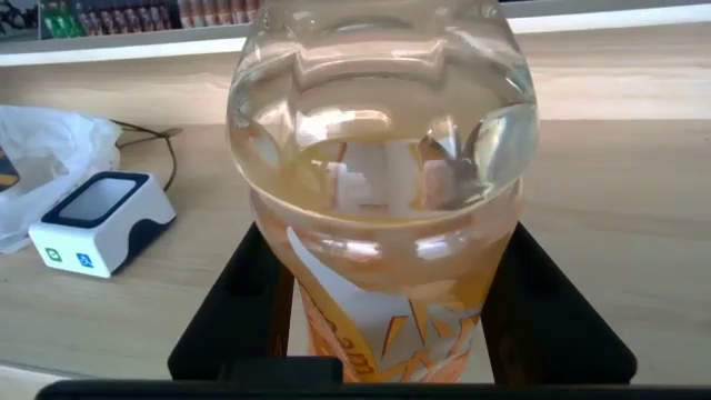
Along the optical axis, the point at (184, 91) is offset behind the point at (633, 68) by 195 mm.
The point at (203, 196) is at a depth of 490 mm.
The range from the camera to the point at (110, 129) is 566 mm.
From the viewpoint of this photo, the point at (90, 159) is 542 mm away.
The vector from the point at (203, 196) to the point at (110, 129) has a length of 222 mm.
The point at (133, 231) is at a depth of 393 mm.
